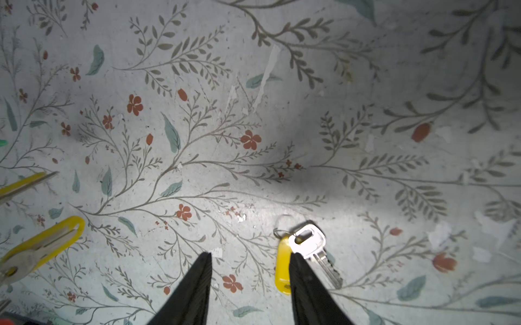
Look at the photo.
Q1. Sideways, where's the silver key @ (310, 247) compared to the fingertips?
A1. right 4.5 centimeters

Q2. how much further forward from the fingertips to the silver key @ (310, 247)
A2. 3.1 centimeters

Q3. Is the target, the yellow tag @ (285, 252), left or right of where the fingers are?
A3. right

Q4. How far ahead of your fingertips is the yellow tag @ (285, 252), counting only the way the gripper faces?
A4. 3.4 centimeters

